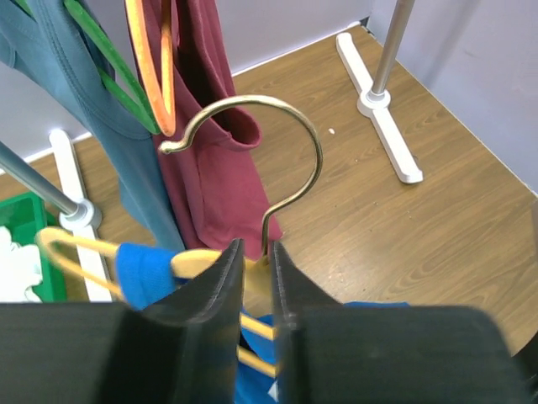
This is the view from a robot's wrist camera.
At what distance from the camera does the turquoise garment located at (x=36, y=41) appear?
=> about 0.310 meters
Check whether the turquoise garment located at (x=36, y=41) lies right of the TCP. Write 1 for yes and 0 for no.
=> 0
